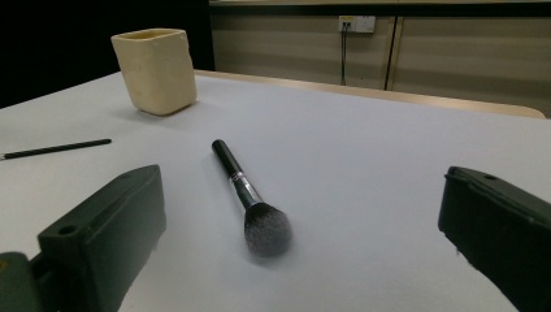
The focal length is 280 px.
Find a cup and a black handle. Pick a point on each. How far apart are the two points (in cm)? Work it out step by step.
Cup: at (152, 50), depth ≈ 36.7 cm
Black handle: at (221, 150), depth ≈ 29.9 cm
Gap across the image ≈ 16.7 cm
Depth gap = 36.7 − 29.9 = 6.8 cm
Straight-line distance = √(gap across the image² + depth gap²) = √(16.7² + 6.8²) = 18.0 cm
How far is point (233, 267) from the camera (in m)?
0.193
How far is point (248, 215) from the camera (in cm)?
20.6
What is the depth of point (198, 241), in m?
0.214
